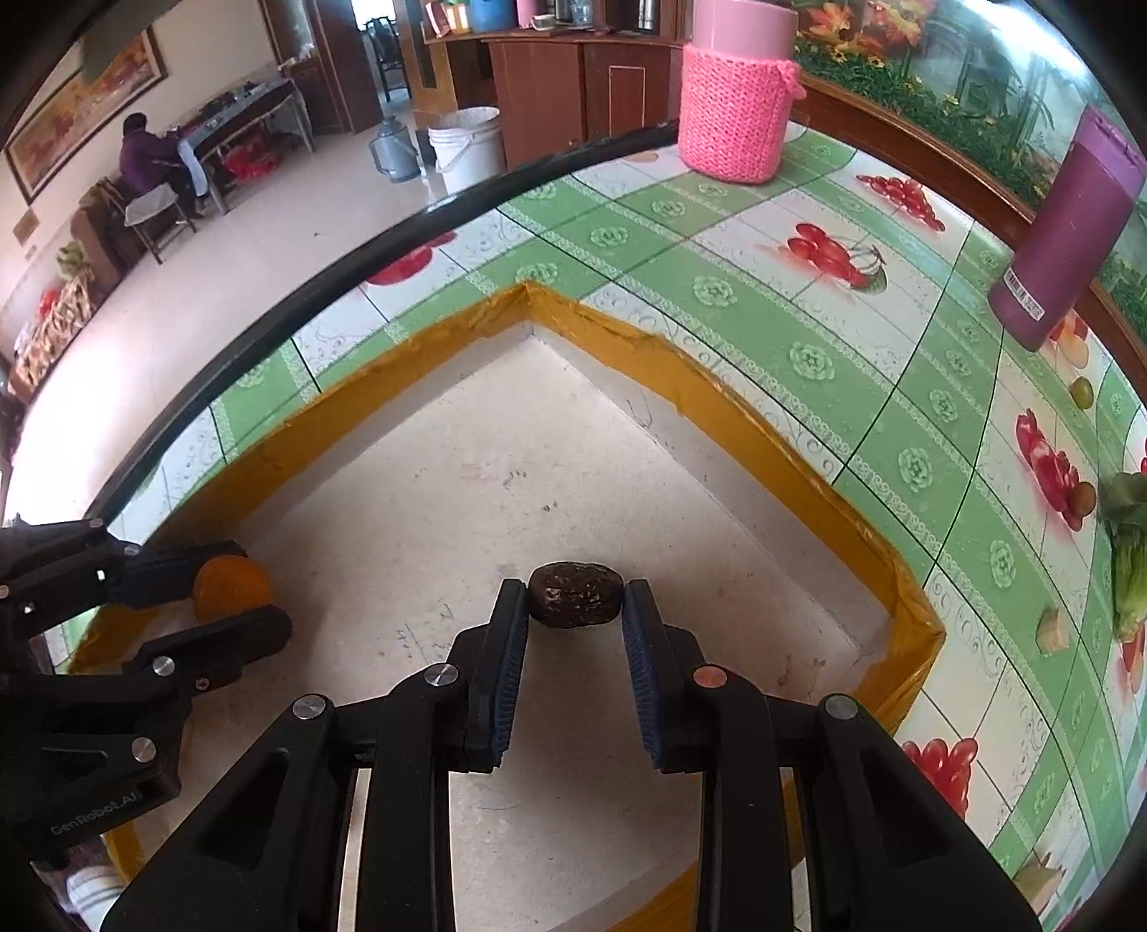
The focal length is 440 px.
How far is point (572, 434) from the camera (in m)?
0.159
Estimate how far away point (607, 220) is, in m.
0.222
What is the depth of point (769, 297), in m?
0.190
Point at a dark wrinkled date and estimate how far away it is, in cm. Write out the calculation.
Location: (576, 596)
Opposite edges: (576, 561), (576, 628)
Size in pixels = 628 - 561 = 67 px
Real size: about 1.8 cm
Distance from the camera = focal length * real size / size in pixels = 440 * 1.8 / 67 = 11.8 cm
